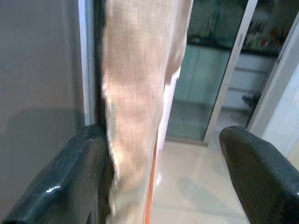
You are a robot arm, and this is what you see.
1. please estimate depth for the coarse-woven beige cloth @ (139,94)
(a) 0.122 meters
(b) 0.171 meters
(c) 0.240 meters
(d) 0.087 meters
d
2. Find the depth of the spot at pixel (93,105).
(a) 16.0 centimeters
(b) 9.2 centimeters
b
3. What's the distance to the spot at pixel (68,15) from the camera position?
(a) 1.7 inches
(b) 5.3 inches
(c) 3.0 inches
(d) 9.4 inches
c
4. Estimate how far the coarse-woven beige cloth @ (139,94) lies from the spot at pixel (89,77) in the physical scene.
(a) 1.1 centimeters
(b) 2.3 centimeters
b
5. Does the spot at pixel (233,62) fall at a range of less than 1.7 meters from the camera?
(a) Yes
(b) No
a
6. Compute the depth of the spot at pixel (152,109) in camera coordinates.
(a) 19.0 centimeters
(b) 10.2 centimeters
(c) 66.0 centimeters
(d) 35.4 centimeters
b
